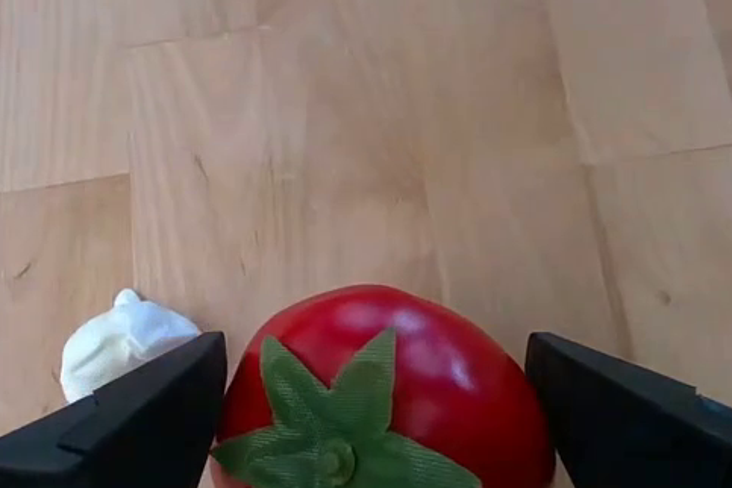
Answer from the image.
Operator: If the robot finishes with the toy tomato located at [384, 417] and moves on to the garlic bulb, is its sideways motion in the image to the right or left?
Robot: Left.
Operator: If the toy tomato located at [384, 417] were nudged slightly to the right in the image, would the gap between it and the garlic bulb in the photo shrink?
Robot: No.
